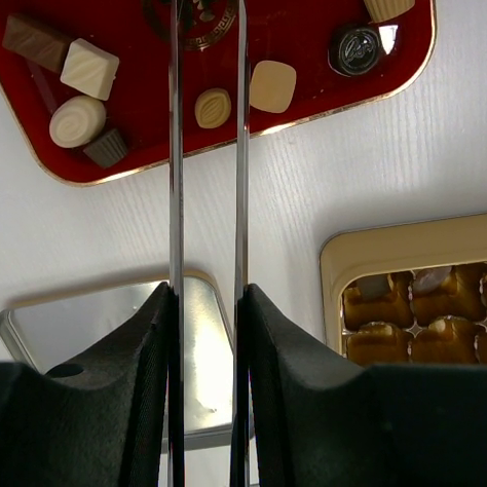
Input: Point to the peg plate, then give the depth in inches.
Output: The camera can't see the peg plate from here.
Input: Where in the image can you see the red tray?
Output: column 2, row 97
